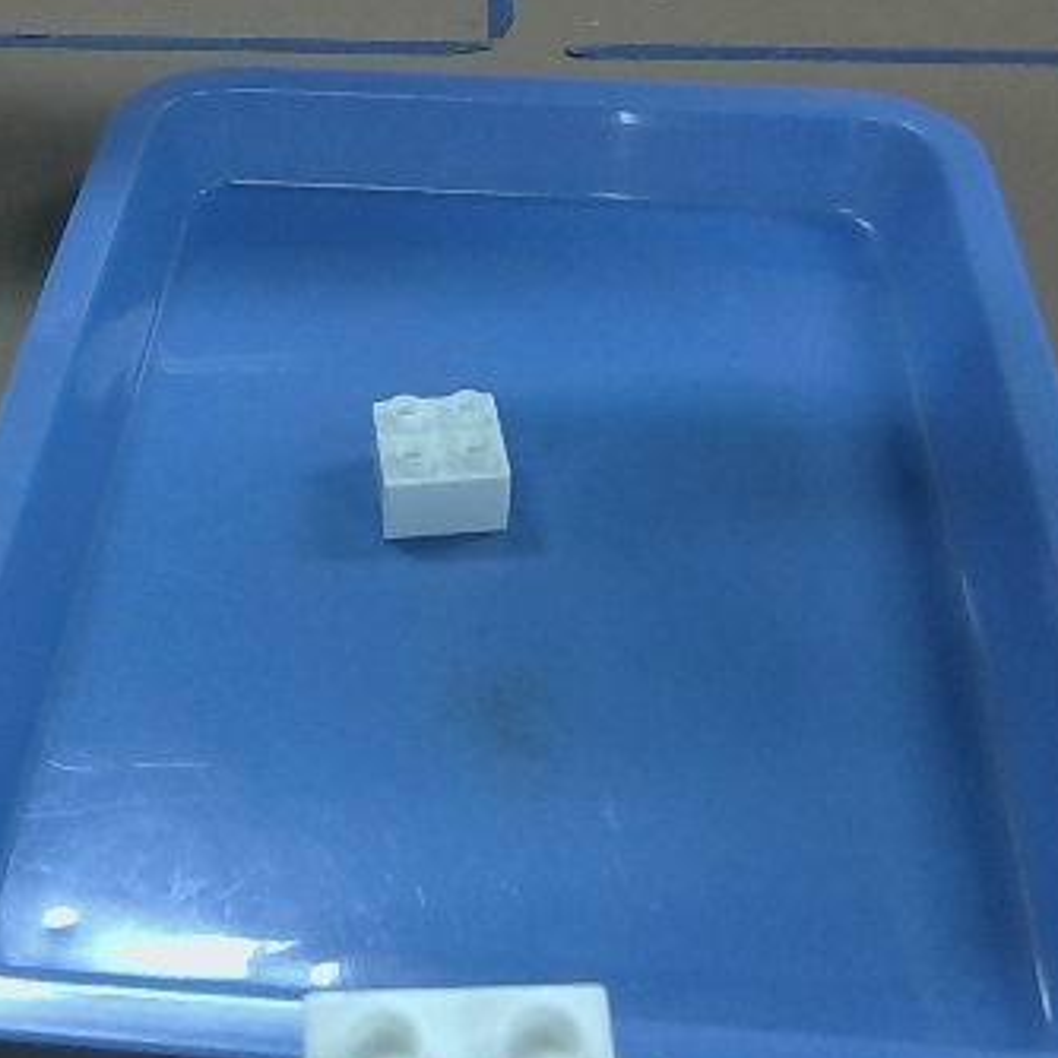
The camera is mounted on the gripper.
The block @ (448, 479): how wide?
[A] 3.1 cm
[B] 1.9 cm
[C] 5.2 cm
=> A
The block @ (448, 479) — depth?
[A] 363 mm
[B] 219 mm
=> A
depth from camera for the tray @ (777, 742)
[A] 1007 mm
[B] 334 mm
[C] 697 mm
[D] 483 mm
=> B
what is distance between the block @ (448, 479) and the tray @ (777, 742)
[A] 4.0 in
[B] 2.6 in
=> A
